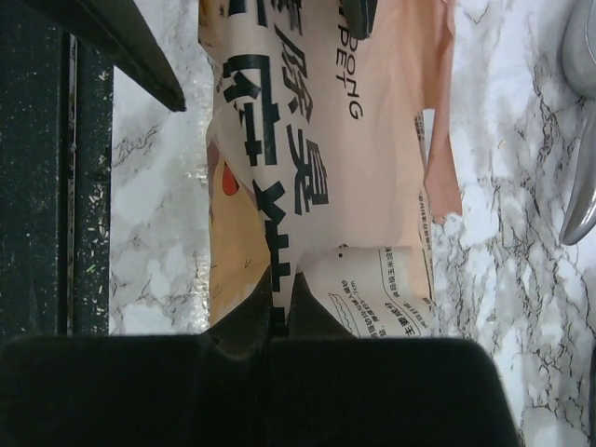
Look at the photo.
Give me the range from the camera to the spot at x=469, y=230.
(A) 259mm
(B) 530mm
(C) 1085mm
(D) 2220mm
A
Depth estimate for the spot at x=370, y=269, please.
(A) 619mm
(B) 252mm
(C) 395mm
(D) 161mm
D
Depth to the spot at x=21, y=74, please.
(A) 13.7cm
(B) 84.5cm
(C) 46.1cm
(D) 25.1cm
D
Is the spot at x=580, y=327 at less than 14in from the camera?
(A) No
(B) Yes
B
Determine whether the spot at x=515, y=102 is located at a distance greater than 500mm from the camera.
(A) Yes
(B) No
B
